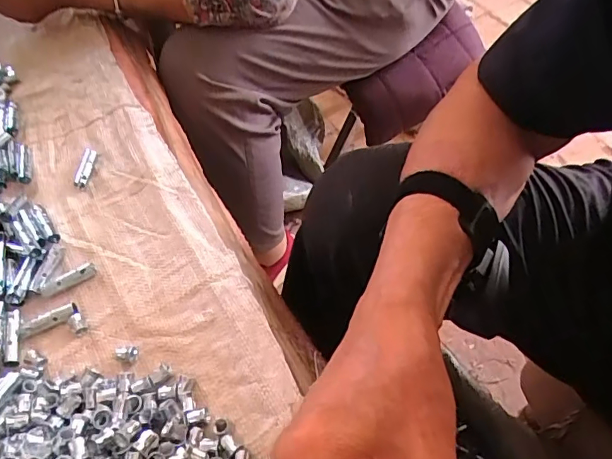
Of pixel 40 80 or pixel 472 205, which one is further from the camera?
pixel 40 80

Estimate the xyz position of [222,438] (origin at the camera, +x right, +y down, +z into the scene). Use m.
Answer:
(-0.051, 0.127, 0.297)

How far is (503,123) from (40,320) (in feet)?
1.173

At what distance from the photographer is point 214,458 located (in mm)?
291

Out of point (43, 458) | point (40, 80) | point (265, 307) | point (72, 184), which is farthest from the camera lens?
point (40, 80)

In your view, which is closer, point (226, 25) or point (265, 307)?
point (265, 307)

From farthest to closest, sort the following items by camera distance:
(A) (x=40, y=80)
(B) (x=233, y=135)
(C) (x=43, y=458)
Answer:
(B) (x=233, y=135) → (A) (x=40, y=80) → (C) (x=43, y=458)

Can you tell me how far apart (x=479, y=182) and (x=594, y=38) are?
10.0cm

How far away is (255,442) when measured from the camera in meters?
0.301

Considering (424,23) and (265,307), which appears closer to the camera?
(265,307)

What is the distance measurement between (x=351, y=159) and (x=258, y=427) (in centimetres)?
21.4

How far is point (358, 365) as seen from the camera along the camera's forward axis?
0.702 feet

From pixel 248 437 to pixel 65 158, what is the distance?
0.318 meters

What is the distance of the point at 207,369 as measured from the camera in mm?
331

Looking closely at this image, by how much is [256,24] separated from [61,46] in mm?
231

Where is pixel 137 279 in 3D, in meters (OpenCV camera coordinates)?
(-0.129, 0.038, 0.376)

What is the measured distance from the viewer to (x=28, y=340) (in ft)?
1.164

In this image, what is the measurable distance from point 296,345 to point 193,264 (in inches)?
3.88

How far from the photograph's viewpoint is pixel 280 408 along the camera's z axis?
0.998 feet

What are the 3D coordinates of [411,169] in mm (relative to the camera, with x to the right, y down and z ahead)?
(69, -39, 320)

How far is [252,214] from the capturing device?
731 millimetres

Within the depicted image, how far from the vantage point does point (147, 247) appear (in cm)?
39.2

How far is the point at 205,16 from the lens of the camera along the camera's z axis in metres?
0.538
